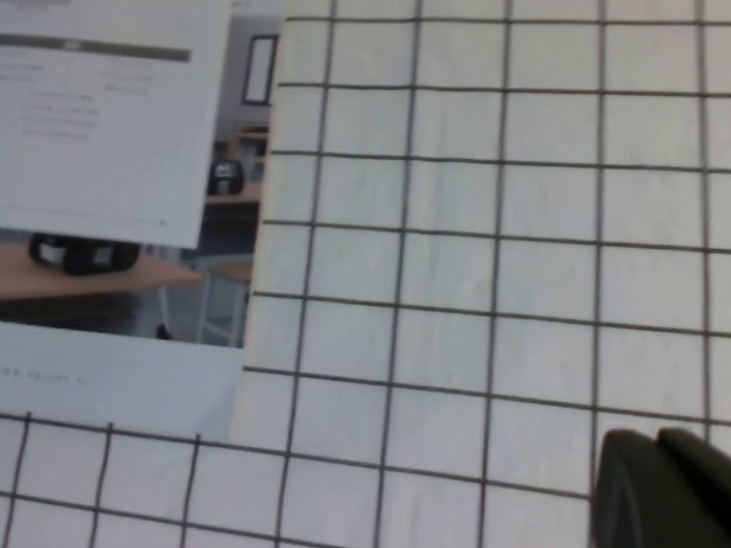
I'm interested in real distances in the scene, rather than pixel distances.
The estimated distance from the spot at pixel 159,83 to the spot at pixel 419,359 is 205 millimeters.
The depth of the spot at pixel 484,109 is 391 millimeters.
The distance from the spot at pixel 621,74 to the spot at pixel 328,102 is 157 millimeters.
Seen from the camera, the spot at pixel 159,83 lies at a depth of 396 millimeters.
